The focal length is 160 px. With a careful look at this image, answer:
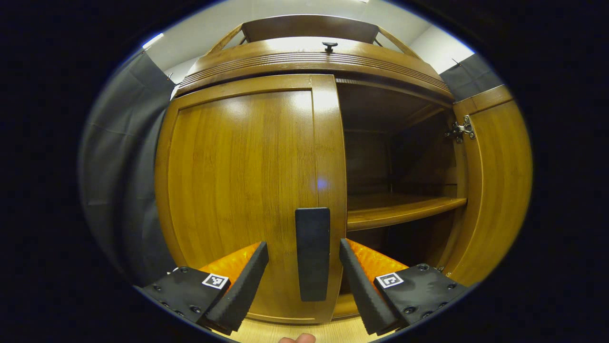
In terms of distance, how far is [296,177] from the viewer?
170mm

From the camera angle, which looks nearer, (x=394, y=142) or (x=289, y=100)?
(x=289, y=100)

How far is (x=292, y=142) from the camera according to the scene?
6.75 inches

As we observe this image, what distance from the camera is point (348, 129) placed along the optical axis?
0.502m

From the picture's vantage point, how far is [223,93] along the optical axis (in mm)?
170

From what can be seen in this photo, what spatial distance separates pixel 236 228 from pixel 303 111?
186 millimetres

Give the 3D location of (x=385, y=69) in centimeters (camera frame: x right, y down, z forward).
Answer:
(14.1, -20.5, 17.5)

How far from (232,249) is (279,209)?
9.5 cm

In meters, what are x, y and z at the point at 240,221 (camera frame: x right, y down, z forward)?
(-0.077, 0.066, 0.167)

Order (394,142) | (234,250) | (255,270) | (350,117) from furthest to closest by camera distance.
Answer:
(394,142)
(350,117)
(234,250)
(255,270)

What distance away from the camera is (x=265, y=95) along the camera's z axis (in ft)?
0.564

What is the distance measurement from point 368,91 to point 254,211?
26.9cm

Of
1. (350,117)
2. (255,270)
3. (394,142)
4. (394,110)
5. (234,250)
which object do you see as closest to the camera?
(255,270)

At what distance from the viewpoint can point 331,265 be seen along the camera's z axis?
6.24 inches

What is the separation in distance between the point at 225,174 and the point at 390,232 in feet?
1.989

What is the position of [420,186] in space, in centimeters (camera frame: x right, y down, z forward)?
(33.8, 4.0, 34.4)

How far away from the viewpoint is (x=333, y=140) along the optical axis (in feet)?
0.564

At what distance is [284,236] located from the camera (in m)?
0.167

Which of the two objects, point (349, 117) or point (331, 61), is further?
point (349, 117)

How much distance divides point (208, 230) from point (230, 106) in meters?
0.193

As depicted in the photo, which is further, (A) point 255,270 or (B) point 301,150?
(B) point 301,150

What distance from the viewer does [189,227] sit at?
163 millimetres

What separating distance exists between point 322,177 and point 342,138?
5.8 centimetres
